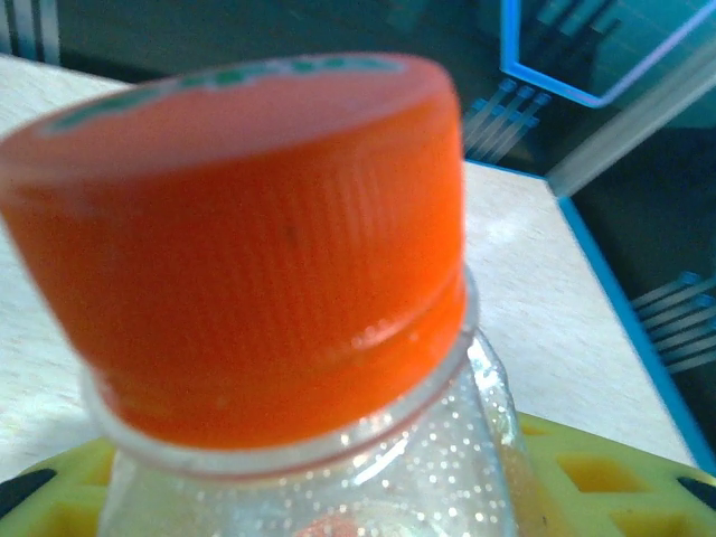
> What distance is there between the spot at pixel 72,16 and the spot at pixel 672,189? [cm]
79.6
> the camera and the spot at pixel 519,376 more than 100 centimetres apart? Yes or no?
no
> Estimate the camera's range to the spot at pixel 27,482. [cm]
6.0
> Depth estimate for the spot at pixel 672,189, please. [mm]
659
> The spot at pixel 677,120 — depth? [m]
0.655
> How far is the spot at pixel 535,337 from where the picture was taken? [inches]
21.3
